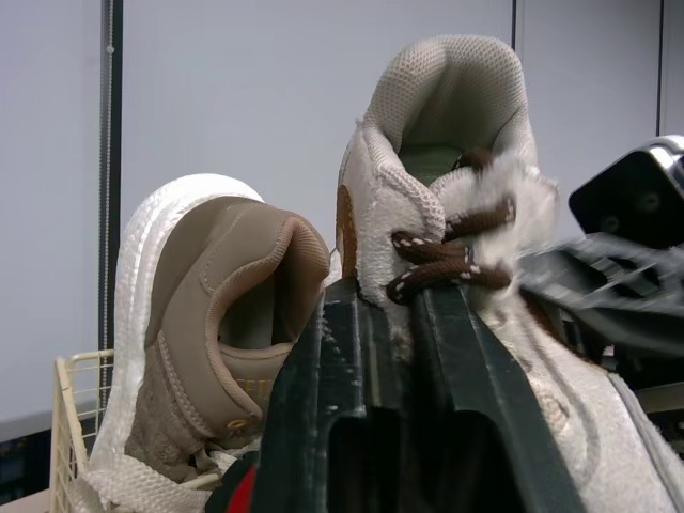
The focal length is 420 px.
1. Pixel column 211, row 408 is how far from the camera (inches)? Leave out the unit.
6.0
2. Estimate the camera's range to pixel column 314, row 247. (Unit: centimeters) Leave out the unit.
18.0
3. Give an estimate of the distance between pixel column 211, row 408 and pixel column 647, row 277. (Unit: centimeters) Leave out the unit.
14.3
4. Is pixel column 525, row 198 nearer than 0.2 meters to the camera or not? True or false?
true
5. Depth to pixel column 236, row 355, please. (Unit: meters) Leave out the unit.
0.166
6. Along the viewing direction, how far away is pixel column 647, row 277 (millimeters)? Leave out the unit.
99
